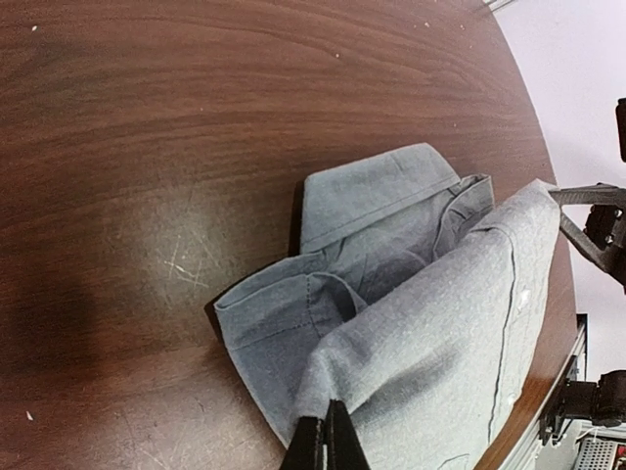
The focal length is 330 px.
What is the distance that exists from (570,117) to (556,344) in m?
0.424

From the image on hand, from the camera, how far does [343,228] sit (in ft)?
0.623

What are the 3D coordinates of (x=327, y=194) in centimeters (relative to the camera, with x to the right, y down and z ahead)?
(0.4, -3.0, 19.0)

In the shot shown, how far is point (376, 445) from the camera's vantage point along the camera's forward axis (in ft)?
0.376

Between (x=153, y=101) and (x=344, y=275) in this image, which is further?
(x=344, y=275)

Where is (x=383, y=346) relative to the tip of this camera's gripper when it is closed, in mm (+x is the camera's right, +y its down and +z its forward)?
(20, -18, 15)

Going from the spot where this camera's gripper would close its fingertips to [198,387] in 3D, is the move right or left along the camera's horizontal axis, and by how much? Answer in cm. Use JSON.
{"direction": "left", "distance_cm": 6.2}

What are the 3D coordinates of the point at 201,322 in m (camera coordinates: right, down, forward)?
(-0.059, 0.038, 0.152)

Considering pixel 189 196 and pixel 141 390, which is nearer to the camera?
pixel 141 390

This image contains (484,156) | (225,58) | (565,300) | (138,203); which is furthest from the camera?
(565,300)

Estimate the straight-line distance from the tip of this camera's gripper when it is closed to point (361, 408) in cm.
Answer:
2.2

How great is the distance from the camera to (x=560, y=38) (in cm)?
44.1

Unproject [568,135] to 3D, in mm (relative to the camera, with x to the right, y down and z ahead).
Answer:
(483, -213, 492)

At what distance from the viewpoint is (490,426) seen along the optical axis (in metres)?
0.185

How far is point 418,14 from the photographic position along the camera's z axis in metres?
0.307

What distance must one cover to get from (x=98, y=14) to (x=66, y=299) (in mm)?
160

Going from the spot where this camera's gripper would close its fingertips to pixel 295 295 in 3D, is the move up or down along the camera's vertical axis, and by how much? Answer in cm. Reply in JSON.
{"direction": "up", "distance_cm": 2.7}

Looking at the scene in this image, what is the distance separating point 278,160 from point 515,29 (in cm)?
67.8

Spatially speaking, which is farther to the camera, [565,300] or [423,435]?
[565,300]

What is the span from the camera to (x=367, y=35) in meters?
0.248

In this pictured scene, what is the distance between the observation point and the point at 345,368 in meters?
0.100

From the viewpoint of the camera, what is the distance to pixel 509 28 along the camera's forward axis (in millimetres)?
520

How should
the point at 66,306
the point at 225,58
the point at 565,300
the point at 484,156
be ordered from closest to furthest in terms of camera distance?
the point at 66,306 → the point at 225,58 → the point at 484,156 → the point at 565,300

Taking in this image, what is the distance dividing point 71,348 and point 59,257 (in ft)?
0.136

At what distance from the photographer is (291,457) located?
2.45 inches

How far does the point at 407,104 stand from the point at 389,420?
0.245 meters

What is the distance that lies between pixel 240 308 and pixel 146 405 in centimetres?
6.9
